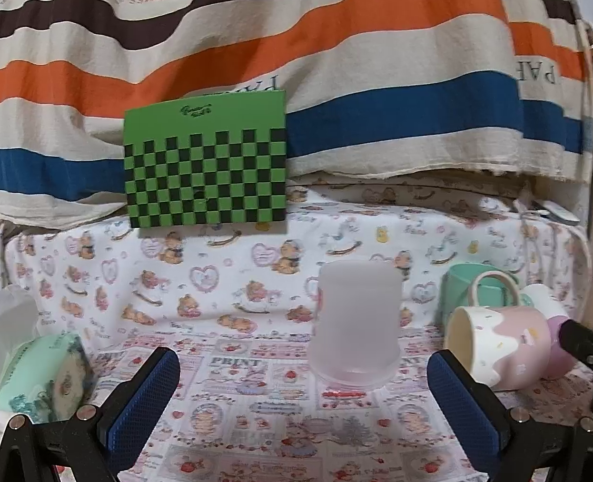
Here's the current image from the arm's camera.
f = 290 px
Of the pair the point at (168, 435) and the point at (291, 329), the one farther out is the point at (291, 329).
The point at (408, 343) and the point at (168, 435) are 27.5 cm apart.
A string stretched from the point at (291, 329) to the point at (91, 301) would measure 27.6 cm.
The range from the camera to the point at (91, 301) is 32.1 cm.
